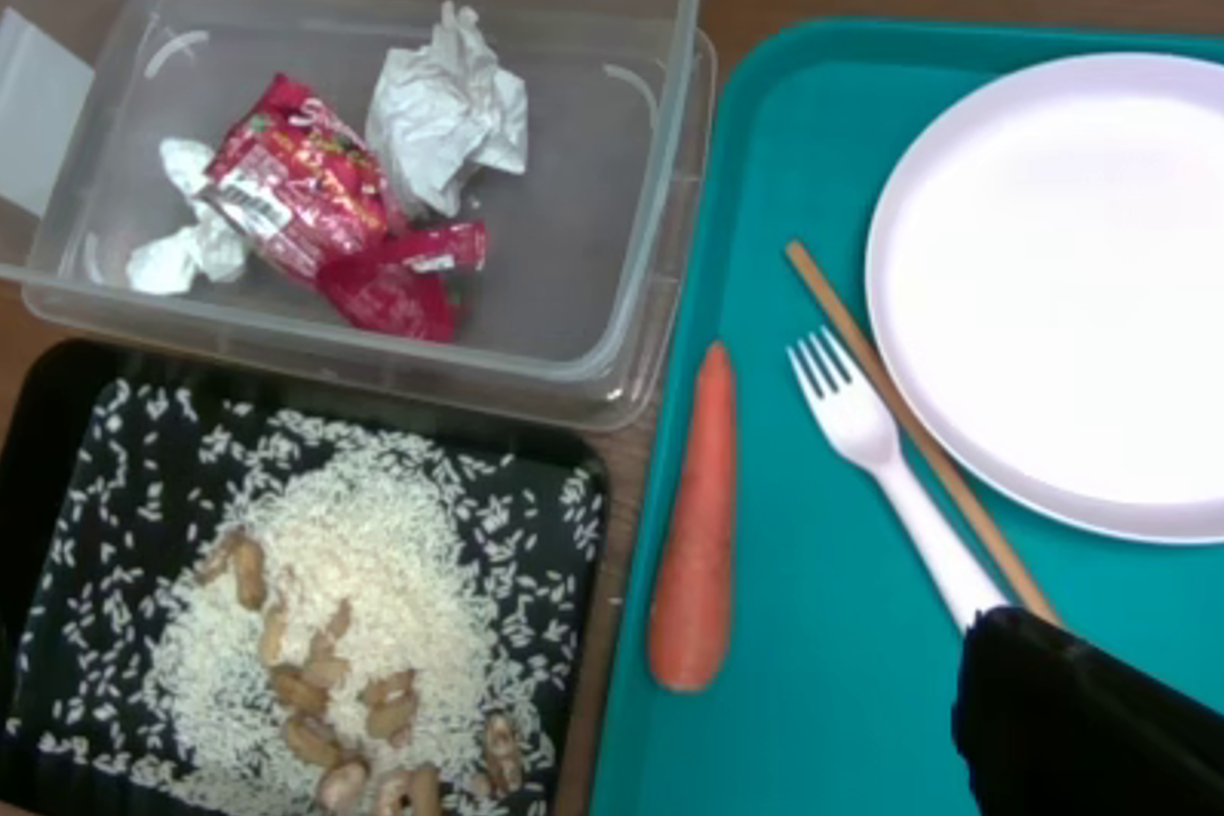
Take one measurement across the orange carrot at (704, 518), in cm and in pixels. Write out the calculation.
Physical size ≈ 12.6 cm
Edge pixels: (680, 688), (728, 357)
Apparent size = √((728 - 680)² + (688 - 357)²) = 334 px
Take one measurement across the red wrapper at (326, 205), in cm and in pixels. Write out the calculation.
Physical size ≈ 12.2 cm
Edge pixels: (231, 130), (454, 307)
Apparent size = √((454 - 231)² + (307 - 130)²) = 285 px
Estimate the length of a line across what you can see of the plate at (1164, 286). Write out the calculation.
Physical size ≈ 18.3 cm
Edge pixels: (1159, 56), (1159, 541)
Apparent size = 541 - 56 = 485 px
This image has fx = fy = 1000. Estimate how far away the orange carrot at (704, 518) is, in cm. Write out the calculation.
Distance = focal length × physical size / apparent size = 1000 × 12.6 / 334 = 37.7 cm
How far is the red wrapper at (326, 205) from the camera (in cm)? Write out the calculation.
Distance = focal length × physical size / apparent size = 1000 × 12.2 / 285 = 42.8 cm
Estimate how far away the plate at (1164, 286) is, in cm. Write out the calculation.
Distance = focal length × physical size / apparent size = 1000 × 18.3 / 485 = 37.7 cm
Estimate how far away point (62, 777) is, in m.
0.424
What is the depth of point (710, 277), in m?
0.413
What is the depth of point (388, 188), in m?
0.424
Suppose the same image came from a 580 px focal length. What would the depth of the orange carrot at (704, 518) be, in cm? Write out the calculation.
Distance = focal length × physical size / apparent size = 580 × 12.6 / 334 = 21.9 cm
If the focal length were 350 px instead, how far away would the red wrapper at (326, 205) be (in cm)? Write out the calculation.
Distance = focal length × physical size / apparent size = 350 × 12.2 / 285 = 15.0 cm
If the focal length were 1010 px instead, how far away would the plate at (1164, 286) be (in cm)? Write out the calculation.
Distance = focal length × physical size / apparent size = 1010 × 18.3 / 485 = 38.1 cm
